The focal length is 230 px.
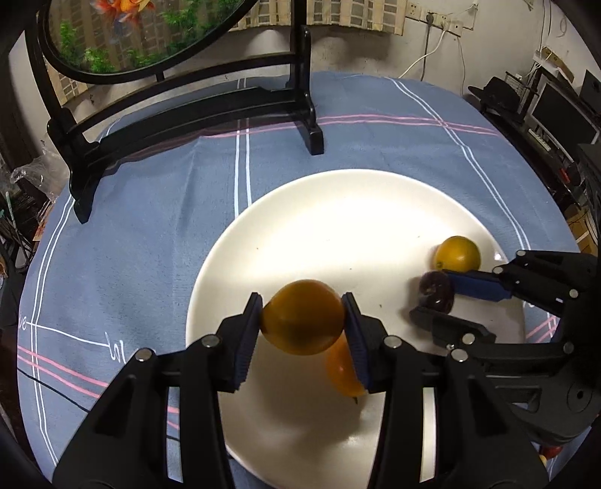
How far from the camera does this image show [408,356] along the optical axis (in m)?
0.066

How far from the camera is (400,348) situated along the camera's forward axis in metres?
0.070

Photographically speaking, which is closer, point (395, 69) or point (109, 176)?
point (109, 176)

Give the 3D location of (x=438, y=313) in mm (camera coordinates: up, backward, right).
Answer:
(-44, -114, 81)

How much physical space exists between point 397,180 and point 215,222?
0.169 metres

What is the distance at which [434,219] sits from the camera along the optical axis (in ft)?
0.594

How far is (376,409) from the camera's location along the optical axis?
4.59 inches

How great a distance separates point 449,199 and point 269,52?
2.785 feet

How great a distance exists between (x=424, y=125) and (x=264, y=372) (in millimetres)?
363

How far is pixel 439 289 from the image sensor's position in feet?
0.404

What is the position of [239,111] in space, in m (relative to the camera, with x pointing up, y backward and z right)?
(0.161, -0.255, -0.078)

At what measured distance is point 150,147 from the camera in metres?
0.274

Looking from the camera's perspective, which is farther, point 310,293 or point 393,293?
point 393,293

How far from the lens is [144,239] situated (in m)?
0.189

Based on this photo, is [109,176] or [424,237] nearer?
[424,237]

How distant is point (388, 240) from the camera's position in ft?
0.599

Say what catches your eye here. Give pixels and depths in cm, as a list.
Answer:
- blue striped cloth (131, 226): 19.8 cm
- white plate (338, 211): 18.9 cm
- round orange-yellow fruit (302, 324): 9.7 cm
- black wooden stand (195, 109): 23.7 cm
- smaller orange fruit (342, 371): 10.7 cm
- yellow fruit (457, 253): 14.2 cm

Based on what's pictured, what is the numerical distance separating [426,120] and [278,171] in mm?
248
